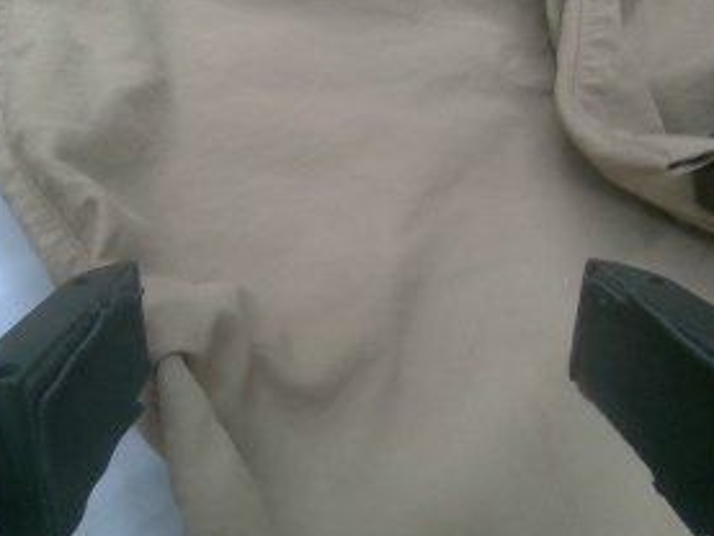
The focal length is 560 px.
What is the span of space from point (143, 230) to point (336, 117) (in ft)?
0.252

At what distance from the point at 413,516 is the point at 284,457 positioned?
0.108 feet

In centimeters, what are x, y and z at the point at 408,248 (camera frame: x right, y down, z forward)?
(1.5, -0.6, 16.9)

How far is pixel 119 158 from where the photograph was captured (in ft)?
0.530

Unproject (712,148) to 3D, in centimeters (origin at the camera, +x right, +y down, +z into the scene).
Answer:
(9.6, -3.3, 16.1)

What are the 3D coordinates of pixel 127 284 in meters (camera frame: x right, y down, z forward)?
(-0.037, 0.003, 0.088)

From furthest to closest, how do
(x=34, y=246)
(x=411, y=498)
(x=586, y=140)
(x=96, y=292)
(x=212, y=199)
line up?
(x=586, y=140)
(x=212, y=199)
(x=411, y=498)
(x=34, y=246)
(x=96, y=292)

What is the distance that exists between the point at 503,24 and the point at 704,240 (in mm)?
112

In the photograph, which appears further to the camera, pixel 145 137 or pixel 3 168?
pixel 145 137

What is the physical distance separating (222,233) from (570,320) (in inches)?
4.09

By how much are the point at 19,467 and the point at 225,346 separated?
63 millimetres

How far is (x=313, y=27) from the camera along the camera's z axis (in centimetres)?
21.1

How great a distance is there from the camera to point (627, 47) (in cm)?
19.9

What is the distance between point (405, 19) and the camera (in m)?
0.224

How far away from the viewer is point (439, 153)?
190mm

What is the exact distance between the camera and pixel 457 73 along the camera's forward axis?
21.2 cm

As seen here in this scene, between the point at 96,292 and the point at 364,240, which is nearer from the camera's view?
the point at 96,292

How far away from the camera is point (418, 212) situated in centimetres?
17.7

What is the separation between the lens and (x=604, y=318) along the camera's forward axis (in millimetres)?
93

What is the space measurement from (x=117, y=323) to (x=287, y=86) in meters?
0.132

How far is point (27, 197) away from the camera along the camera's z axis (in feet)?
0.381

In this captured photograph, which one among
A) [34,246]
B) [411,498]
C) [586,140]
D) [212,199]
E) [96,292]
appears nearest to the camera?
[96,292]
